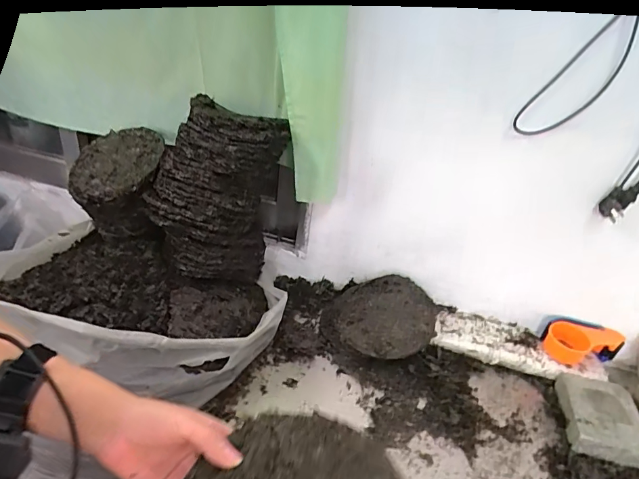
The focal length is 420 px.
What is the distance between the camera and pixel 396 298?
885 mm

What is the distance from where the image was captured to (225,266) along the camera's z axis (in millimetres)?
800

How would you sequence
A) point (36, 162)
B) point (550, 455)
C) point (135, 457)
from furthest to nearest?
1. point (36, 162)
2. point (550, 455)
3. point (135, 457)

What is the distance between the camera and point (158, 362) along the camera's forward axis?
0.641 m

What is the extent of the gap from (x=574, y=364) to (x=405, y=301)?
35.5 centimetres

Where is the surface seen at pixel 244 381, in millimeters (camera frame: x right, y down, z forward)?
(-138, 259, 767)

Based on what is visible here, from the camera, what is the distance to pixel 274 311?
80.8 centimetres

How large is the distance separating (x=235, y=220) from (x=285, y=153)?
0.184 m

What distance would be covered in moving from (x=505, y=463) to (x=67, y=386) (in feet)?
2.189

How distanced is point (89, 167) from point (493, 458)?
936 mm

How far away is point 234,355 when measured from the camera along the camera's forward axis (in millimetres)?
693

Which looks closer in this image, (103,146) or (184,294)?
(184,294)

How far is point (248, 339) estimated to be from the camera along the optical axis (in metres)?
0.704

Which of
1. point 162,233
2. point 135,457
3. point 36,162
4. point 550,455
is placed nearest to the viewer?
point 135,457

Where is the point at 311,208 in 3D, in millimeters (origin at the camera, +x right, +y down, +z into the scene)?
(-18, -65, 888)

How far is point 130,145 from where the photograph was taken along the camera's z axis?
35.22 inches

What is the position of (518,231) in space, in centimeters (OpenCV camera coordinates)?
(48.5, -2.1, 102.7)

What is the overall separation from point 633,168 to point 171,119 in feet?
2.874

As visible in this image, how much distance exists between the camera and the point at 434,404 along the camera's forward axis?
770 millimetres

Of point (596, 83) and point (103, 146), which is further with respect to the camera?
point (103, 146)

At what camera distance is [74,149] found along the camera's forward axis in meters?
1.034

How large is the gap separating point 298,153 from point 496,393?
0.609 metres
